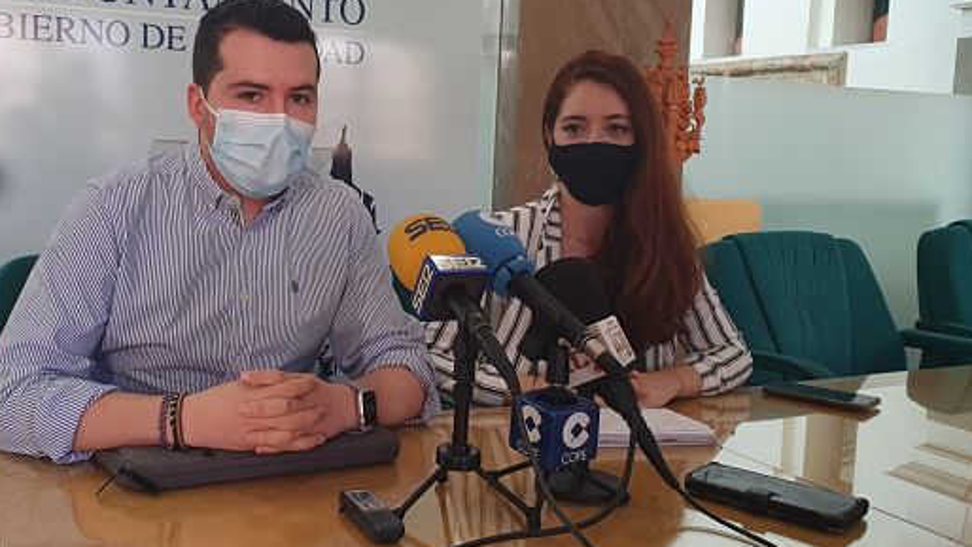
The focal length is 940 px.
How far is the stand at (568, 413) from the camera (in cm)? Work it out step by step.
Opposite edges: (524, 341), (584, 505)
Real size across the line of sight ≈ 18.8 cm
Apparent size = sqrt((584 - 524)^2 + (505 - 341)^2) = 175 px
Depth = focal length * real size / apparent size = 940 * 18.8 / 175 = 101.0 cm
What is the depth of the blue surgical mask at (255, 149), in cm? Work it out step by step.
Opposite edges: (208, 147), (313, 147)
Real size across the line of sight ≈ 12.7 cm
Apparent size = 313 - 208 = 105 px
Depth = focal length * real size / apparent size = 940 * 12.7 / 105 = 113.7 cm
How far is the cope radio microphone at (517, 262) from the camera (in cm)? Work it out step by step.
Opposite edges: (458, 215), (602, 375)
Real size across the line of sight ≈ 22.5 cm
Apparent size = sqrt((602 - 458)^2 + (375 - 215)^2) = 215 px
Depth = focal length * real size / apparent size = 940 * 22.5 / 215 = 98.4 cm
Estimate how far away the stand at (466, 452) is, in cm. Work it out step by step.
Opposite edges: (458, 324), (539, 527)
Real size across the line of sight ≈ 22.0 cm
Apparent size = sqrt((539 - 458)^2 + (527 - 324)^2) = 219 px
Depth = focal length * real size / apparent size = 940 * 22.0 / 219 = 94.4 cm
